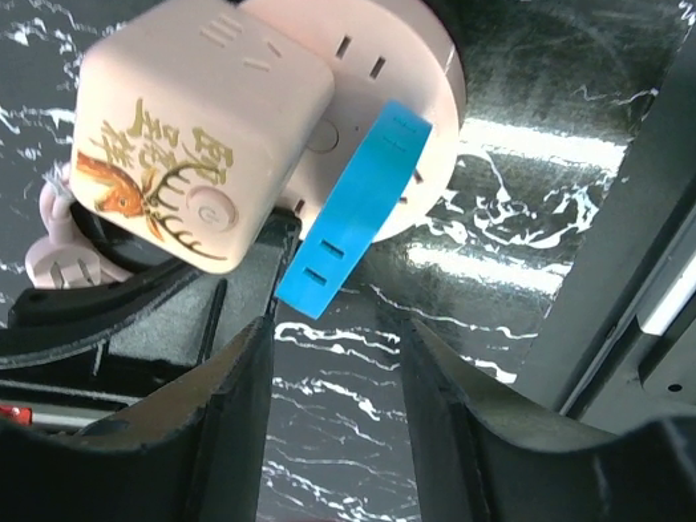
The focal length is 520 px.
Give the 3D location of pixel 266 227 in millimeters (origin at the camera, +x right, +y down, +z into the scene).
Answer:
(-32, -13, 202)

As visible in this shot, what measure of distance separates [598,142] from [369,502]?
351 mm

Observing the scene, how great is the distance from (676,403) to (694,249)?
0.088 metres

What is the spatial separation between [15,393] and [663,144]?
0.264m

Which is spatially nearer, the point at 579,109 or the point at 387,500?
the point at 579,109

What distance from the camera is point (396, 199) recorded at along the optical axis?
0.447ft

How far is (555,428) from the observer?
2.88 inches

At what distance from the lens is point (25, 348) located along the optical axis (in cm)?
18.3

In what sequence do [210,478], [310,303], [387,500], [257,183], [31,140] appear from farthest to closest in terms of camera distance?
[387,500]
[31,140]
[310,303]
[257,183]
[210,478]

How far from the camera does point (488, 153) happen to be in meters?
0.211

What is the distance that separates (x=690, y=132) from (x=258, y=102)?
0.173 m

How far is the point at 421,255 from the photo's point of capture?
25.3 cm

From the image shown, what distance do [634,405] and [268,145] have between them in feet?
0.845

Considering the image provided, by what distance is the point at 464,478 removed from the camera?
7.5cm

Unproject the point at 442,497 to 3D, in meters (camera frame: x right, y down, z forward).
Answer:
(0.017, 0.042, 0.091)

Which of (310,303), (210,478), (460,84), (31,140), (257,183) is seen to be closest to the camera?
(210,478)

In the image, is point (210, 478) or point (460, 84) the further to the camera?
point (460, 84)

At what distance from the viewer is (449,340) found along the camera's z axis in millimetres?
286

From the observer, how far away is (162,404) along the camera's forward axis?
0.285 ft

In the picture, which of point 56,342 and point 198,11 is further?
point 56,342

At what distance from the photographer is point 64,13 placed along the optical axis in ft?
0.697

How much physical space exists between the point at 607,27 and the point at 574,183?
61 millimetres

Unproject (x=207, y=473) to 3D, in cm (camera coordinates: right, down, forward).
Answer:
(-2.1, 3.2, 7.7)
